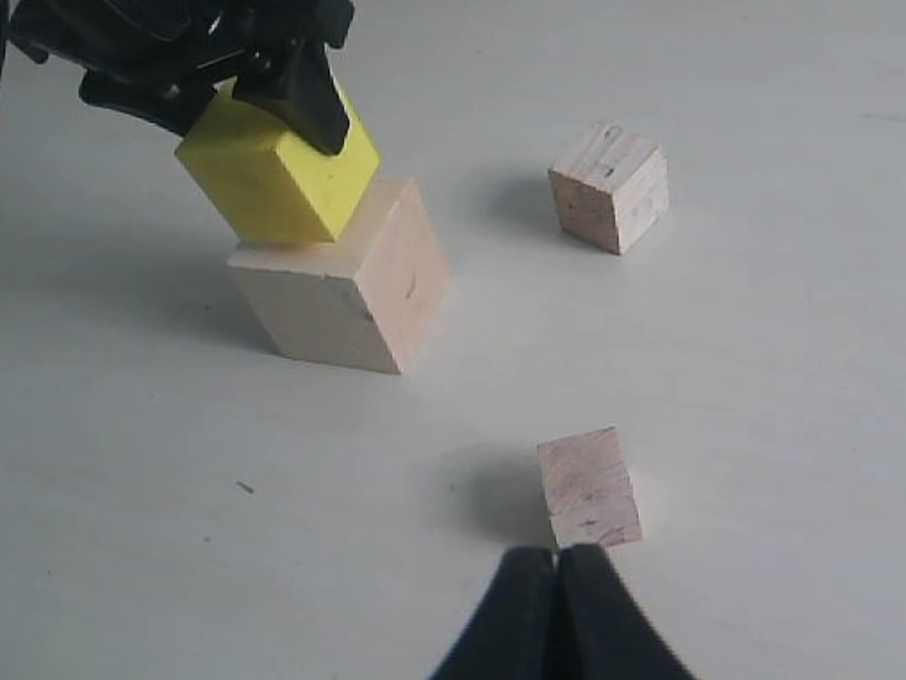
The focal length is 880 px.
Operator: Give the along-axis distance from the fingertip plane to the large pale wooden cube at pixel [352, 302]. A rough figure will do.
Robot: 34 centimetres
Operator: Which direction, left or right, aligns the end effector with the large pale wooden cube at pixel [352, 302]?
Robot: left
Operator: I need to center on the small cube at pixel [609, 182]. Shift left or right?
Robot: right
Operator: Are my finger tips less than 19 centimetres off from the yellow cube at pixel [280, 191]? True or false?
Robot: false
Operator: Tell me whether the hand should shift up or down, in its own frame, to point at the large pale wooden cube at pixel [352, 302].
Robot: down
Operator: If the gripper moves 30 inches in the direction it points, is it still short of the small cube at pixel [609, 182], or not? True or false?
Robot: false
